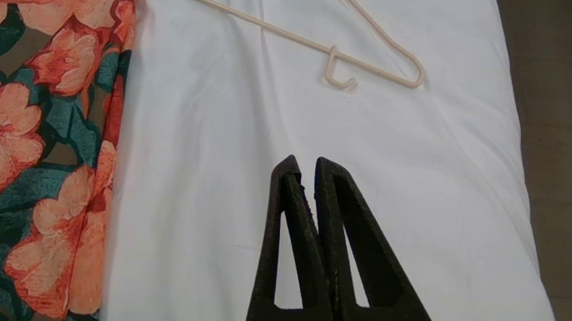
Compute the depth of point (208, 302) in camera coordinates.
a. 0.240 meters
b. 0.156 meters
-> a
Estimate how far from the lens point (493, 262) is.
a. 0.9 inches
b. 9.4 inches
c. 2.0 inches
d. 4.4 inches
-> b
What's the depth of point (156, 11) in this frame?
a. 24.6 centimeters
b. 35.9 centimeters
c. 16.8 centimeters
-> b
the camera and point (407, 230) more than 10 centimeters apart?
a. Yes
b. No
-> a
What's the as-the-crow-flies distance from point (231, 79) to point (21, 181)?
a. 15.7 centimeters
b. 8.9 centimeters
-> a
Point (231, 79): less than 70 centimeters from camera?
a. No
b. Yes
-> b
